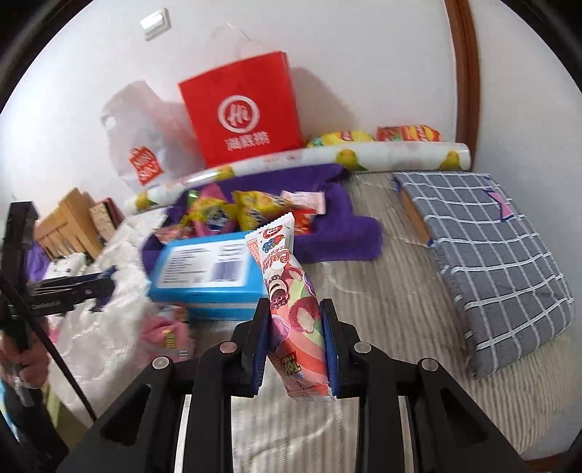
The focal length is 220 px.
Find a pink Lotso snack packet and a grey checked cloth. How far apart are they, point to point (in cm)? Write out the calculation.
Pink Lotso snack packet: pixel (298, 347), depth ≈ 9.0 cm
Grey checked cloth: pixel (451, 202), depth ≈ 27.6 cm
Offset across the image ≈ 26.1 cm
Depth offset = 27.6 - 9.0 = 18.6 cm
Distance = √(offset across the image² + depth offset²) = √(26.1² + 18.6²) = 32.0 cm
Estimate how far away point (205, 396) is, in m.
0.05
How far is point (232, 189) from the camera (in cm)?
43.1
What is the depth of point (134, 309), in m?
0.27
